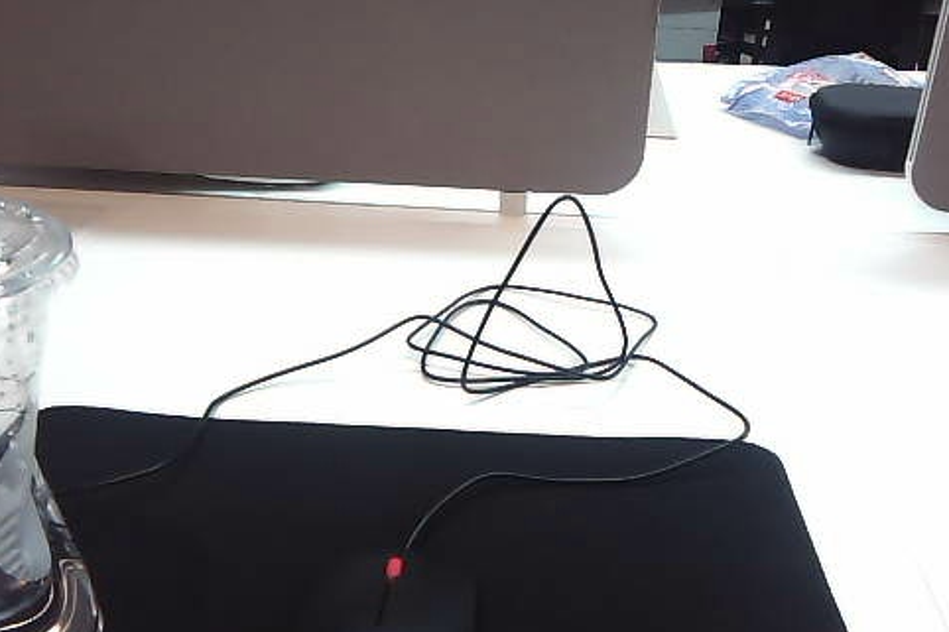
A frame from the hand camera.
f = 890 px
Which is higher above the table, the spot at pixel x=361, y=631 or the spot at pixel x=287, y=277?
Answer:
the spot at pixel x=361, y=631
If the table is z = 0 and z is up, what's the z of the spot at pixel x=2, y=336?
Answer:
13.2 centimeters
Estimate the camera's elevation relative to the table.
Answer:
23.6 centimeters
